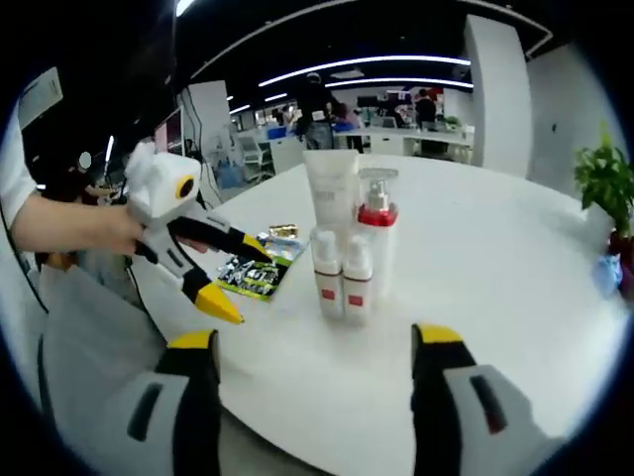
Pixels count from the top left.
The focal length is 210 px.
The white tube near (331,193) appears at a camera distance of 208 millimetres.
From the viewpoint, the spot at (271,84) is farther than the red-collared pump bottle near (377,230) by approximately 3859 millimetres.
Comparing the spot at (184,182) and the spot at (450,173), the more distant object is the spot at (450,173).
